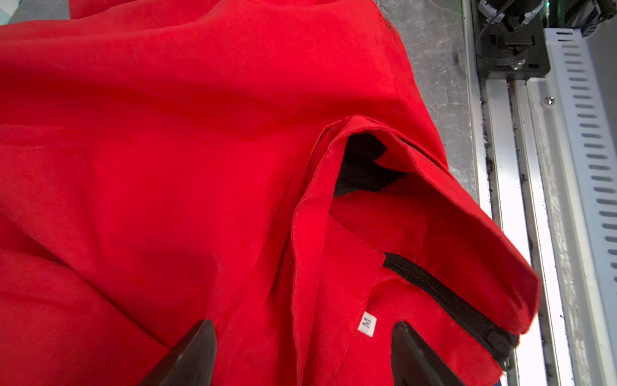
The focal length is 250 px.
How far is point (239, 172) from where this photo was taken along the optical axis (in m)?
0.19

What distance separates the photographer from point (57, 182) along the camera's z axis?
0.15 meters

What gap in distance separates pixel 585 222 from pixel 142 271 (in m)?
0.36

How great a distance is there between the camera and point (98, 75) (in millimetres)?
158

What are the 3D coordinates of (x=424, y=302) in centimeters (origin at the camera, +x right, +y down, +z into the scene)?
(8.1, 7.1, 18.1)

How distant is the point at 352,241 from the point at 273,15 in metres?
0.15

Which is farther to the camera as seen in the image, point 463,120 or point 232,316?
point 463,120

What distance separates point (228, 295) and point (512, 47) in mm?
375

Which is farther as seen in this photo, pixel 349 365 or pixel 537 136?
pixel 537 136

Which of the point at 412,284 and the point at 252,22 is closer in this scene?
the point at 252,22

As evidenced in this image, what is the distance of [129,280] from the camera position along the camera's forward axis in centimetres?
15.0

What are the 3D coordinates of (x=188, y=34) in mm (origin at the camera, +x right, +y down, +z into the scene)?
(-73, -89, 150)

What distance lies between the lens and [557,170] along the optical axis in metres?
0.25

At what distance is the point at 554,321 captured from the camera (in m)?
0.21

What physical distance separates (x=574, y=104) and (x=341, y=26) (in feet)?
0.93

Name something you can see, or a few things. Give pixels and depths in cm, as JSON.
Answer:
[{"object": "black zipper", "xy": [445, 298], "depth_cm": 17.8}, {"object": "small white size tag", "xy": [366, 326], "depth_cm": 17.0}, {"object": "metal rail", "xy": [516, 215], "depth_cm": 24.5}]

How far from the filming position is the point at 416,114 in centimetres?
16.5

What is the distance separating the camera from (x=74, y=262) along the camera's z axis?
13.5 cm
